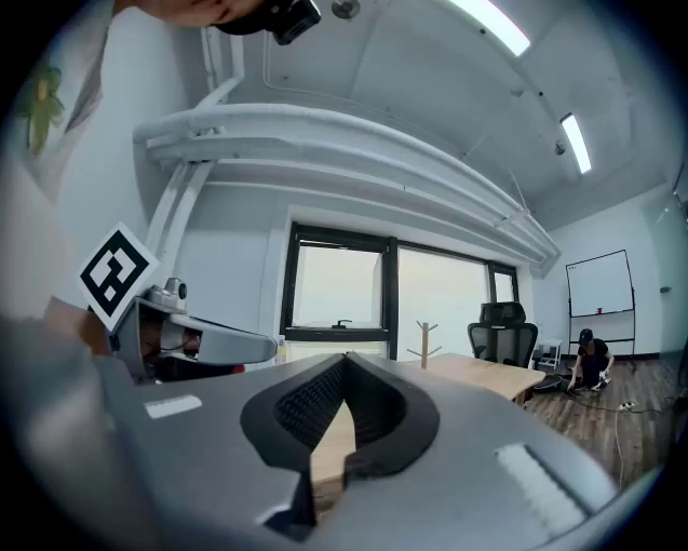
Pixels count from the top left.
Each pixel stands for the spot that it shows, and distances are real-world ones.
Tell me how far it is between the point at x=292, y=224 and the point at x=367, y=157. 0.78 metres
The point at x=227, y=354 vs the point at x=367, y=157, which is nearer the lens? the point at x=227, y=354
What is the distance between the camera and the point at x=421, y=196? 1.21 metres
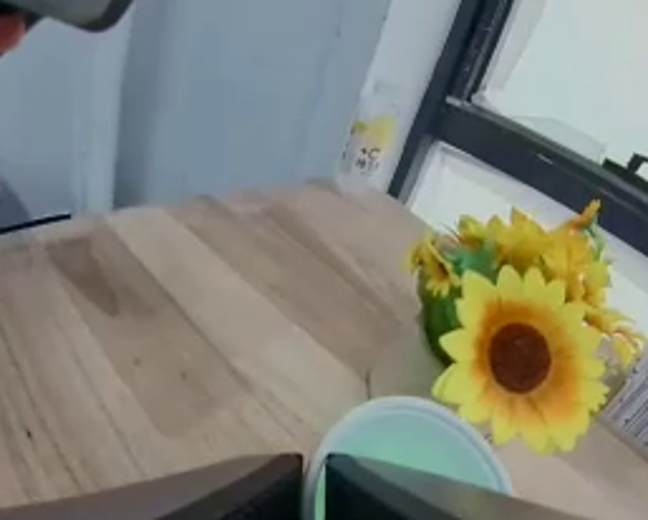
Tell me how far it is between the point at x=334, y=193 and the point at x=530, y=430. 0.52 metres
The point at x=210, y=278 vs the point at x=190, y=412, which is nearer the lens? the point at x=190, y=412
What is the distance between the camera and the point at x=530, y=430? 0.16 metres
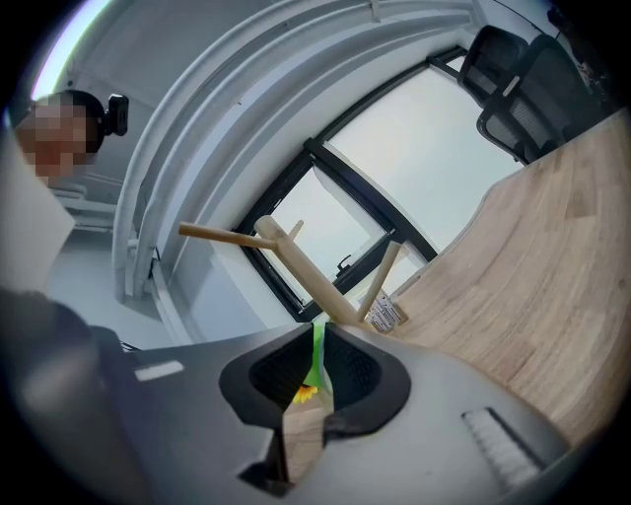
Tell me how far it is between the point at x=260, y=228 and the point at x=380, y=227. 0.91 metres
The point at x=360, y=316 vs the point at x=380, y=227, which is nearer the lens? the point at x=360, y=316
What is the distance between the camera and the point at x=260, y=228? 0.13 metres
